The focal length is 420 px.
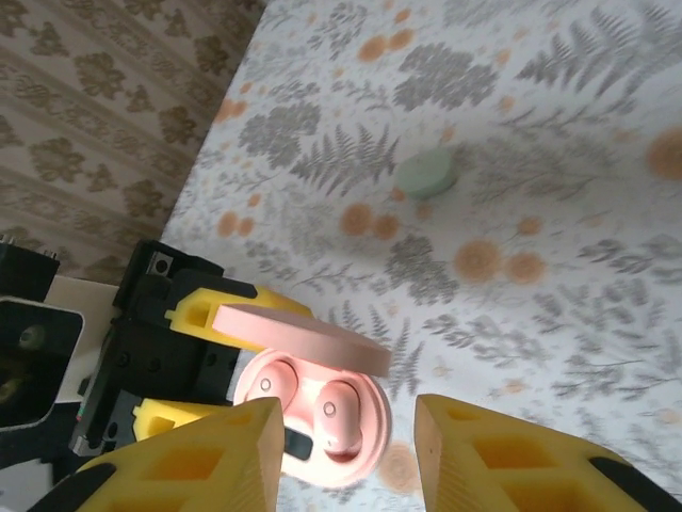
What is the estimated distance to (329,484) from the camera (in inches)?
5.15

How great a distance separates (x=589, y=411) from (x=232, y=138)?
57.8 centimetres

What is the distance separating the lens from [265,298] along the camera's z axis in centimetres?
16.3

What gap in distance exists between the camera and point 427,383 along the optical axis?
0.37 metres

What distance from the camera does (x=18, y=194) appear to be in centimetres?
57.7

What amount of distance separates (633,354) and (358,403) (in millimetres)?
260

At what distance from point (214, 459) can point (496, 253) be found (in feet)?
1.12

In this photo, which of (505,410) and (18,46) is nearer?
(505,410)

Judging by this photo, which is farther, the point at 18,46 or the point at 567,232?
the point at 18,46

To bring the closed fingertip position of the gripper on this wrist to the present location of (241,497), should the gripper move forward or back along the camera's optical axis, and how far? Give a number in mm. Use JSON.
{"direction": "back", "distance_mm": 33}

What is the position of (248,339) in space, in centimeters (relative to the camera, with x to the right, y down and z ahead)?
(-2.7, 2.3, 11.6)

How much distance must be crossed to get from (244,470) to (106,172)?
2.345ft

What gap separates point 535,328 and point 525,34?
299 millimetres

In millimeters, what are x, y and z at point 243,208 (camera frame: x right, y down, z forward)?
(-140, -66, 581)

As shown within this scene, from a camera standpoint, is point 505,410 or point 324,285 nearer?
point 505,410

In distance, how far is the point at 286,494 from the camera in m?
0.41

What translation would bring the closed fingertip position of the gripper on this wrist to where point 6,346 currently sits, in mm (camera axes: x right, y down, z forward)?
(-111, -6, 41)

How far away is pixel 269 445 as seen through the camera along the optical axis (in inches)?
3.13

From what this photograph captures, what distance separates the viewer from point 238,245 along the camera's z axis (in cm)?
56.4

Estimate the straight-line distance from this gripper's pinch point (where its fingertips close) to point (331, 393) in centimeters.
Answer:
4.0

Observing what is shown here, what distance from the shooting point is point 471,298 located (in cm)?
37.0

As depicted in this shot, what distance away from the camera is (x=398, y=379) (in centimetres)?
38.4

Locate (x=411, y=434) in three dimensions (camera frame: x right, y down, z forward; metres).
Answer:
(0.059, 0.156, 0.362)

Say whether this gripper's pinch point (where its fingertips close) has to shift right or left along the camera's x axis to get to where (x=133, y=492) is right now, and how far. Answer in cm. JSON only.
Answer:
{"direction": "left", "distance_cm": 3.1}

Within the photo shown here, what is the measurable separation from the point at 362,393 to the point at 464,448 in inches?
2.78

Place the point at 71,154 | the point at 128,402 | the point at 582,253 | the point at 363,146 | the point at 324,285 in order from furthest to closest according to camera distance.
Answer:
the point at 71,154
the point at 363,146
the point at 324,285
the point at 582,253
the point at 128,402

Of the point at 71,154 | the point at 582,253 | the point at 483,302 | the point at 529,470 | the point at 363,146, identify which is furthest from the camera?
the point at 71,154
